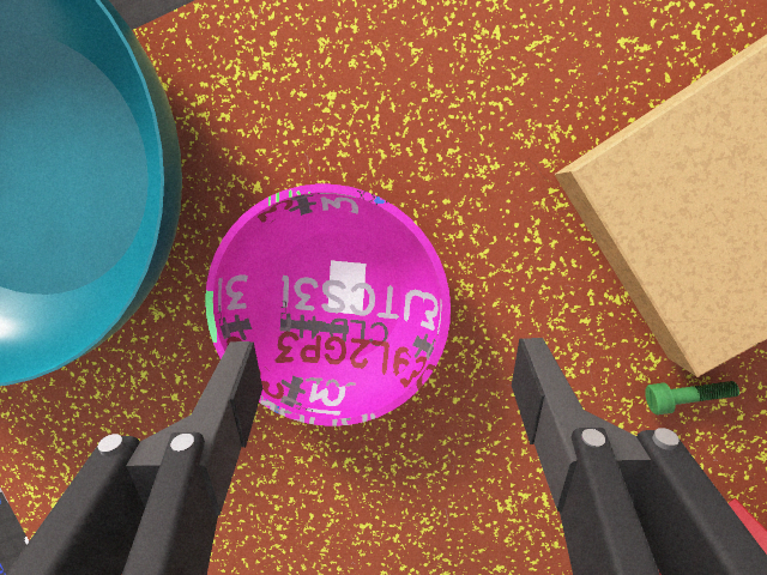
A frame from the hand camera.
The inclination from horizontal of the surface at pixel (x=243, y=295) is 45°.
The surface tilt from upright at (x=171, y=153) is 7°.
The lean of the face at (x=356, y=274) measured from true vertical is 90°.
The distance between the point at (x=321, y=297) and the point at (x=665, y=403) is 13.5 cm.
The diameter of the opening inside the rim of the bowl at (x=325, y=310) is 8.1 cm.
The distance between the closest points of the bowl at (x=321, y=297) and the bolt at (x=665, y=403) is 8.3 cm.
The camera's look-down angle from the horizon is 79°.
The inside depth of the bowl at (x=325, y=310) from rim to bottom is 2.1 cm.
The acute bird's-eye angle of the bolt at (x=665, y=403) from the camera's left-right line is 11°.
